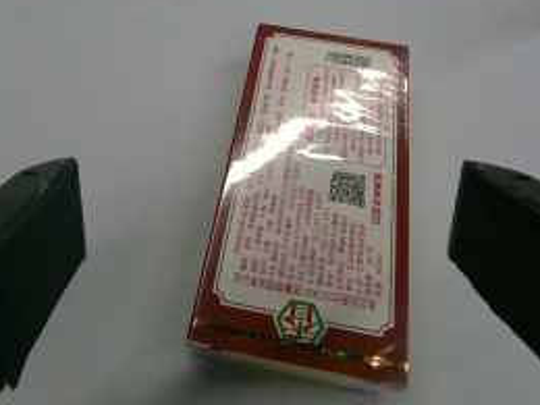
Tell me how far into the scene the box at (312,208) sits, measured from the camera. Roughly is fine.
approx. 136mm
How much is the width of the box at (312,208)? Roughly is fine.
approx. 57mm
